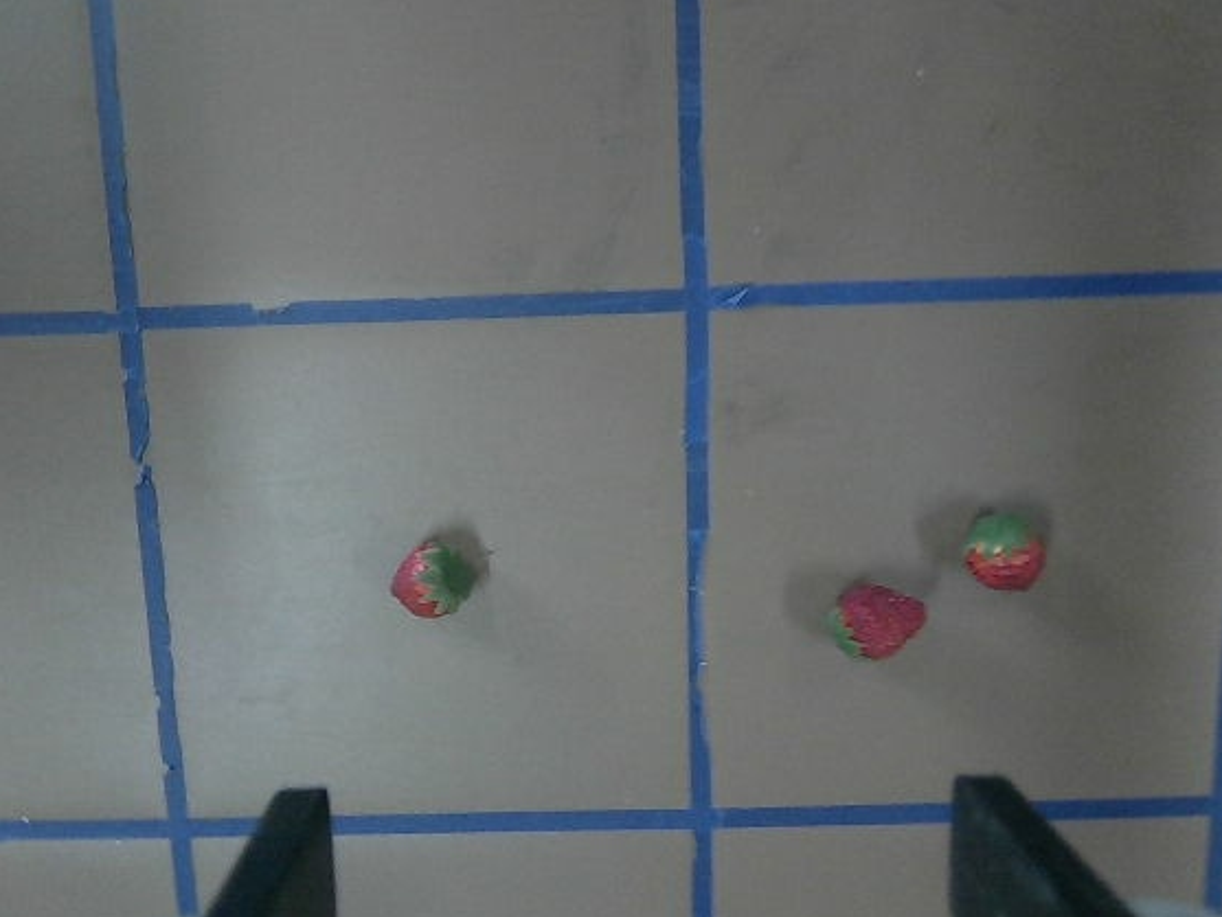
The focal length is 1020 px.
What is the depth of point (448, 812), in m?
0.474
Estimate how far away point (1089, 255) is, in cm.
42.4
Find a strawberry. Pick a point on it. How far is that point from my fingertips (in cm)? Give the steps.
Where the fingertips would meet: at (635, 806), depth: about 16.0 cm
Strawberry: at (874, 621), depth: about 42.4 cm
Forward = object depth - fingertip depth = 42.4 - 16.0 = 26.4 cm
Right of the fingertips: about 11.9 cm
Down from the fingertips: about 1.8 cm
Distance = sqrt(forward^2 + right^2 + down^2) = sqrt(26.4^2 + 11.9^2 + 1.8^2) = 29.0 cm
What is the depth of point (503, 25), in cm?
41.5
